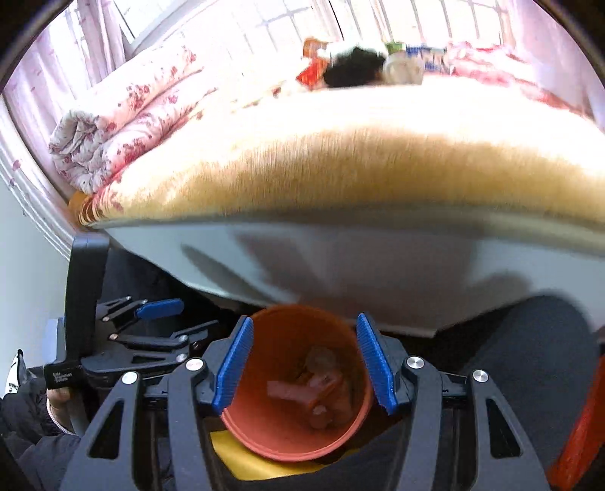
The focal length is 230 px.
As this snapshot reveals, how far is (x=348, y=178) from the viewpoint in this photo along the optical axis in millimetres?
141

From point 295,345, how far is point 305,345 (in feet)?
0.076

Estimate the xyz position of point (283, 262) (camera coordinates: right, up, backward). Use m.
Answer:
(-0.032, 0.000, -0.341)

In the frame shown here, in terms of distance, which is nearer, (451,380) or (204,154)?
(451,380)

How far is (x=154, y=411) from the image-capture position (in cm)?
5.7

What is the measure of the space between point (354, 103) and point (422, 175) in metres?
0.085

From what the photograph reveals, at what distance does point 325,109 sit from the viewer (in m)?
0.157

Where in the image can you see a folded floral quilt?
[114, 128]

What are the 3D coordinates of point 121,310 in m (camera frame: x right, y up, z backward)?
(-0.174, -0.046, -0.167)

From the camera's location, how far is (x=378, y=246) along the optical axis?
0.757ft

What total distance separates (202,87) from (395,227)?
800mm

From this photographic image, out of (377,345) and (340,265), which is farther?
(340,265)

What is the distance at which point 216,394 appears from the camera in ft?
0.214

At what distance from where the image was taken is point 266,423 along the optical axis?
335mm

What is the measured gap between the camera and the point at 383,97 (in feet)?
0.484

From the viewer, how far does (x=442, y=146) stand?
0.345 feet

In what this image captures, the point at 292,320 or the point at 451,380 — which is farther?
the point at 292,320

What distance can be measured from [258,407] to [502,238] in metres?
0.446
